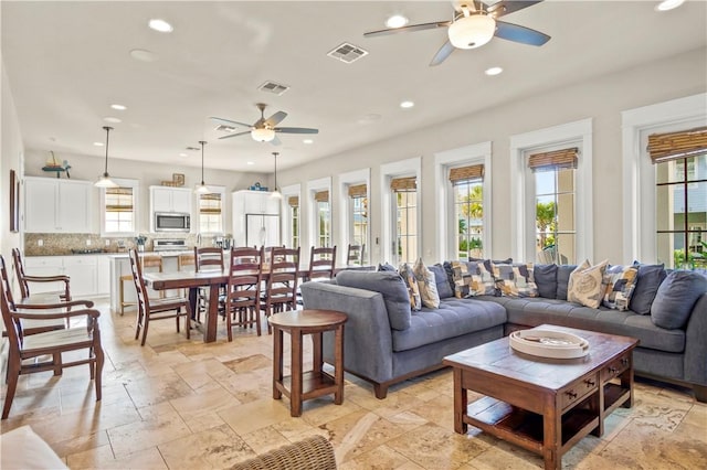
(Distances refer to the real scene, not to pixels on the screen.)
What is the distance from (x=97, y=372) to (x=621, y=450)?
11.0ft

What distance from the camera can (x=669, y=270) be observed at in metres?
3.39

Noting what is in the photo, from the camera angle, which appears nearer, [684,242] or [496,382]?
[496,382]

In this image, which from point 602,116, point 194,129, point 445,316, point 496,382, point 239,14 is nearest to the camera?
point 496,382

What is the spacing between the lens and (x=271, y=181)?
9.97 m

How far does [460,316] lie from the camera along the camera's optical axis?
3521 mm

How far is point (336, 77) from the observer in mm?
4074

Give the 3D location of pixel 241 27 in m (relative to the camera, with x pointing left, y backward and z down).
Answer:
(0.84, -3.07, -1.56)

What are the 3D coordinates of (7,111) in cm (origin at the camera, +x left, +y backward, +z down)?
(344, -406, -122)

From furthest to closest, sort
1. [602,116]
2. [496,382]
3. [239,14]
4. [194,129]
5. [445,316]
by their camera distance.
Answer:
[194,129] → [602,116] → [445,316] → [239,14] → [496,382]

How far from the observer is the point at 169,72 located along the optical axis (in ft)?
12.6

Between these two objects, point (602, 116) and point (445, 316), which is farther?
point (602, 116)

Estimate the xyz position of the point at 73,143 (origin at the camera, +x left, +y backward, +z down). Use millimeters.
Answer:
(4617, -6746, -1503)

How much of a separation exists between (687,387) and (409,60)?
3.42m

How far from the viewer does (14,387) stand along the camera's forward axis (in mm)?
2678

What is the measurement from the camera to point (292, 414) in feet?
8.79

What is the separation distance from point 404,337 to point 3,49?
13.1ft

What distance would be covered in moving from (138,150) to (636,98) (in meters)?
7.34

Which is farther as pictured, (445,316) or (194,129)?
(194,129)

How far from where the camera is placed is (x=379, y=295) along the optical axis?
3.02 metres

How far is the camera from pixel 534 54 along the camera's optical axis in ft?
11.9

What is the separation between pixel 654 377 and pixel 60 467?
12.1 feet

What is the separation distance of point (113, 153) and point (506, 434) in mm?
7941
